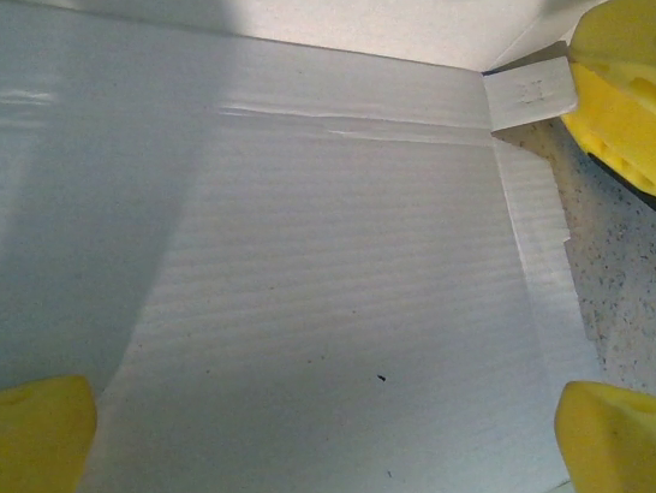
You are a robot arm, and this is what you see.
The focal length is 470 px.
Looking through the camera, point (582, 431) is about 0.09 meters away.
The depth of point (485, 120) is 0.19 meters.
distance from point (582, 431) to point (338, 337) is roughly 0.06 meters
